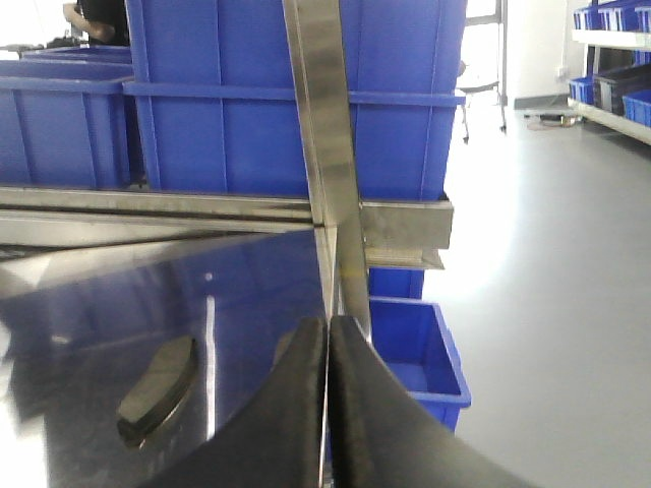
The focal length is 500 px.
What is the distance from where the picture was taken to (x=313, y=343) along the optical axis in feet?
0.333

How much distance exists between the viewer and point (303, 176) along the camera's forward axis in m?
0.745

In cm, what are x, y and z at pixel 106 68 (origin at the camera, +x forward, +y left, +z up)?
(93.5, 40.0, 29.1)

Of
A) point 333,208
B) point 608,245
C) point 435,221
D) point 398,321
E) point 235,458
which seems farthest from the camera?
point 608,245

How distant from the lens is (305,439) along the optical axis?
70 millimetres

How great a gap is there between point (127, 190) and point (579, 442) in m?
1.313

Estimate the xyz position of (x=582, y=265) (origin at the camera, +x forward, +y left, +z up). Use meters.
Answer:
(2.245, -1.141, -0.174)

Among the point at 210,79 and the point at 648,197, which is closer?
the point at 210,79

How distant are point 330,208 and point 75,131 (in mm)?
396

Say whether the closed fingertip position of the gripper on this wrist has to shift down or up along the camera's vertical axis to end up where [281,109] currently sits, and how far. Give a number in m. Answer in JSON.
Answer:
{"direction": "up", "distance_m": 0.195}

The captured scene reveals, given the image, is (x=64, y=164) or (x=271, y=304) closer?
(x=271, y=304)

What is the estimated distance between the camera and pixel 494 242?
254.8 centimetres

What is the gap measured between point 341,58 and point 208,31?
8.19 inches

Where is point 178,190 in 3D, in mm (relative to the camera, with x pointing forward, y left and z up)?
(769, 222, 55)

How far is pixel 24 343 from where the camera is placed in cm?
47.9

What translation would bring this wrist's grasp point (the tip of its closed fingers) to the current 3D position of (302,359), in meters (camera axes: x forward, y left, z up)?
(-0.026, 0.004, 0.005)

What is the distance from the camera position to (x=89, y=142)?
2.455 ft

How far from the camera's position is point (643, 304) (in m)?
1.922

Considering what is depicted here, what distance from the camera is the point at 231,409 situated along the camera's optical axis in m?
0.364

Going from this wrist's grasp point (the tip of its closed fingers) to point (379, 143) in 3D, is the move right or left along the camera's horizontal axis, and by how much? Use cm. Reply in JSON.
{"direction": "right", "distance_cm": 8.0}

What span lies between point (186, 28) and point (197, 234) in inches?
10.90

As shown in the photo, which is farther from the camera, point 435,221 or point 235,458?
point 435,221

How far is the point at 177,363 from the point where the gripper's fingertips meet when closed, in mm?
312

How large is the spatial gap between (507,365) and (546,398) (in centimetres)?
17.3

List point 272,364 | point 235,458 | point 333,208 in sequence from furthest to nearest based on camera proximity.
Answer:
point 333,208 > point 272,364 > point 235,458

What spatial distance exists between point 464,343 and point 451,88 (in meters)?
1.299

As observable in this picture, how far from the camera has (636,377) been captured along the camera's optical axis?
1.566 meters
